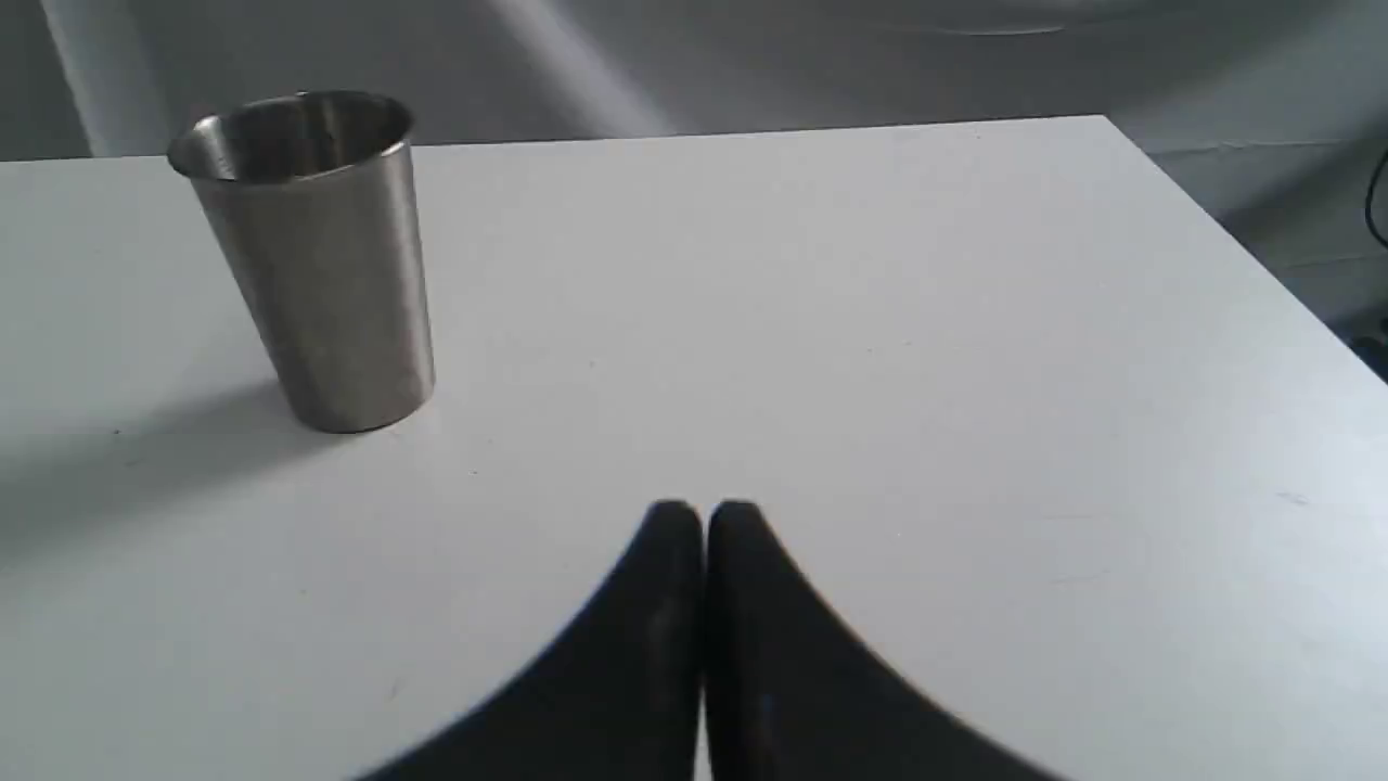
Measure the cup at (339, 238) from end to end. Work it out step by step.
Real span ≈ 14.1 cm
Edges: (270, 98), (422, 404)
Span in the image = √((422 − 270)² + (404 − 98)²) = 342 px
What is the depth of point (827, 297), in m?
0.510
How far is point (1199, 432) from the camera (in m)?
0.417
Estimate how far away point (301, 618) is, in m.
0.328
